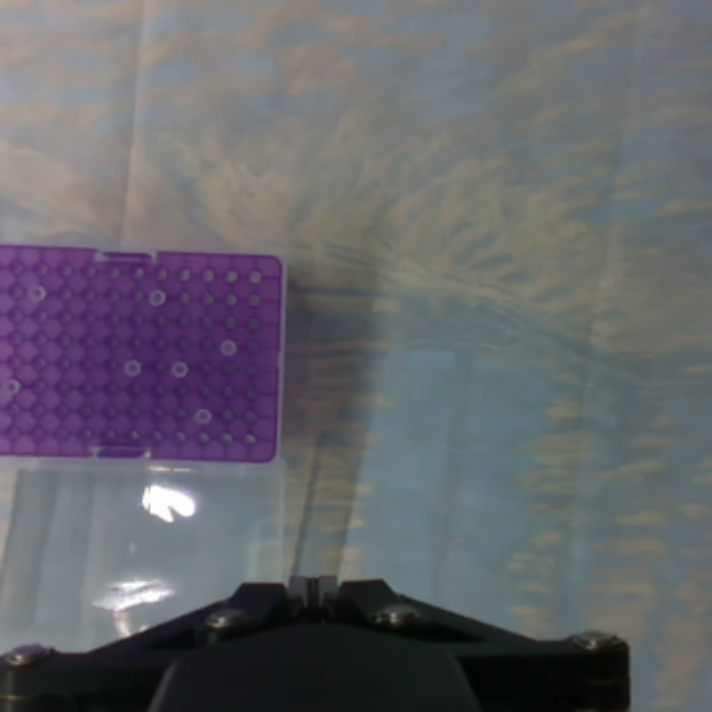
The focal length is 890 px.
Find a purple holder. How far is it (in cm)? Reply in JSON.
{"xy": [121, 355], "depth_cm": 33.9}
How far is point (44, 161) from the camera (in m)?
0.380
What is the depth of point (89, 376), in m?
0.339
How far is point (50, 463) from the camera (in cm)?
38.0
